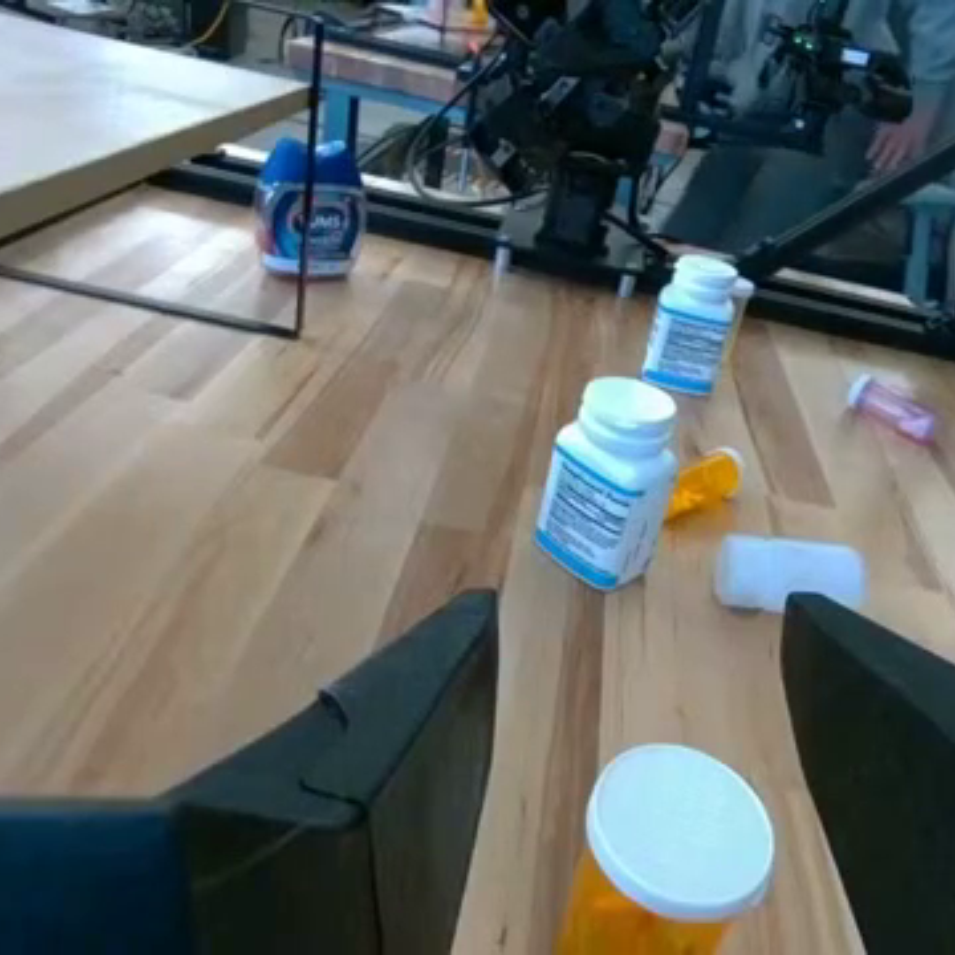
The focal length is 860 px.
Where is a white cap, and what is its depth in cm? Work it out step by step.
Position in the image: (675, 813)
Edge pixels: (587, 834), (773, 834)
Apparent size = 773 - 587 = 186 px
Actual size ≈ 4.5 cm
Depth = focal length * actual size / apparent size = 860 * 4.5 / 186 = 20.8 cm
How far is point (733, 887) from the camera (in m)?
0.191
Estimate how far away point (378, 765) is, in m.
0.063
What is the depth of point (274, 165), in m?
0.569
